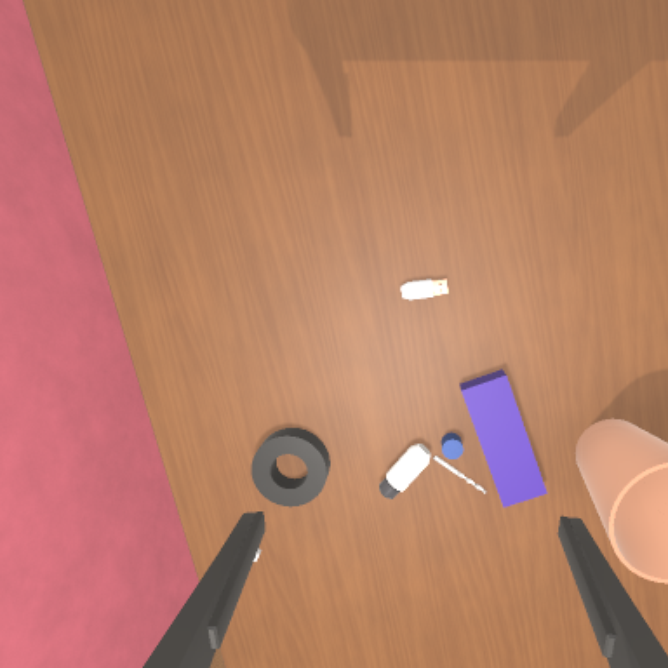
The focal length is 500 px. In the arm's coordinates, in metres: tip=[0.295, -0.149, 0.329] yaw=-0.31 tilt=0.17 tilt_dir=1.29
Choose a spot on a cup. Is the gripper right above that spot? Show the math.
Cup: at (660, 508)
Where the gripper would land: (413, 337)
Gap right in the picture ≈ 0.194 m
Gap up in the picture ≈ -0.124 m
Picture right, in the arm's axes = (cos(yaw), sin(yaw)) = (cos(-0.31), sin(-0.31)) = (0.952, -0.305)
Picture up, in the arm's axes = (-sin(yaw), cos(yaw)) = (0.305, 0.952)
Move = gap right × picture right + gap up × picture up = 0.194 × (0.952, -0.305) + (-0.124) × (0.305, 0.952) = (0.147, -0.177) m
New position = tip + move = (0.295, -0.149) + (0.147, -0.177) = (0.442, -0.326) m
Distance to move = √(0.147² + (-0.177)²) = 0.230 m
Lined up (within 0.02 m)? 0.230 ≥ 0.02, so no
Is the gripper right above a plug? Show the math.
Plug: at (423, 289)
Where the gripper would land: (413, 337)
Gap right in the picture ≈ 0.007 m
Gap up in the picture ≈ 0.042 m
Picture right, in the arm's axes = (cos(yaw), sin(yaw)) = (cos(-0.31), sin(-0.31)) = (0.952, -0.305)
Picture up, in the arm's axes = (-sin(yaw), cos(yaw)) = (0.305, 0.952)
Move = gap right × picture right + gap up × picture up = 0.007 × (0.952, -0.305) + 0.042 × (0.305, 0.952) = (0.019, 0.038) m
New position = tip + move = (0.295, -0.149) + (0.019, 0.038) = (0.314, -0.111) m
Distance to move = √(0.019² + 0.038²) = 0.042 m
Lined up (within 0.02 m)? 0.042 ≥ 0.02, so no
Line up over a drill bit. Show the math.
Drill bit: at (456, 472)
Where the gripper would land: (413, 337)
Gap right in the picture ≈ 0.039 m
Gap up in the picture ≈ -0.119 m
Picture right, in the arm's axes = (cos(yaw), sin(yaw)) = (cos(-0.31), sin(-0.31)) = (0.952, -0.305)
Picture up, in the arm's axes = (-sin(yaw), cos(yaw)) = (0.305, 0.952)
Move = gap right × picture right + gap up × picture up = 0.039 × (0.952, -0.305) + (-0.119) × (0.305, 0.952) = (0.001, -0.125) m
New position = tip + move = (0.295, -0.149) + (0.001, -0.125) = (0.296, -0.274) m
Distance to move = √(0.001² + (-0.125)²) = 0.125 m
Lined up already (within 0.02 m)? 0.125 ≥ 0.02, so no
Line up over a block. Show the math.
Block: at (503, 437)
Where the gripper would land: (413, 337)
Gap right in the picture ≈ 0.076 m
Gap up in the picture ≈ -0.079 m
Picture right, in the arm's axes = (cos(yaw), sin(yaw)) = (cos(-0.31), sin(-0.31)) = (0.952, -0.305)
Picture up, in the arm's axes = (-sin(yaw), cos(yaw)) = (0.305, 0.952)
Move = gap right × picture right + gap up × picture up = 0.076 × (0.952, -0.305) + (-0.079) × (0.305, 0.952) = (0.048, -0.098) m
New position = tip + move = (0.295, -0.149) + (0.048, -0.098) = (0.343, -0.247) m
Distance to move = √(0.048² + (-0.098)²) = 0.109 m
Lined up already (within 0.02 m)? 0.109 ≥ 0.02, so no
